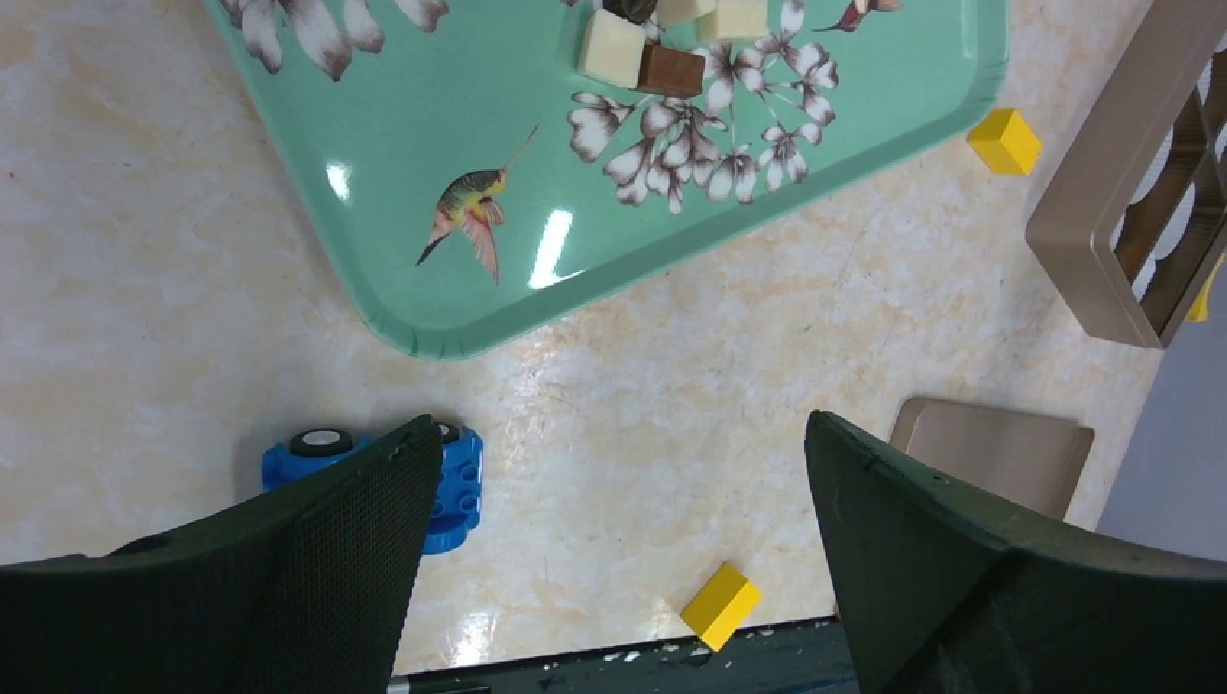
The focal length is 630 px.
Q1. Estimate how far from the lens the tray located at (407,87) is.
A: 0.50 metres
B: 0.14 metres
C: 0.07 metres
D: 0.26 metres
A1. D: 0.26 metres

Q2. Estimate how far from the lens the brown chocolate cube located at (670,68) is.
A: 0.21 metres
B: 0.30 metres
A2. B: 0.30 metres

Q3. Estimate how far from the lens the yellow block located at (718,610) is.
A: 0.11 metres
B: 0.42 metres
C: 0.06 metres
D: 0.22 metres
A3. B: 0.42 metres

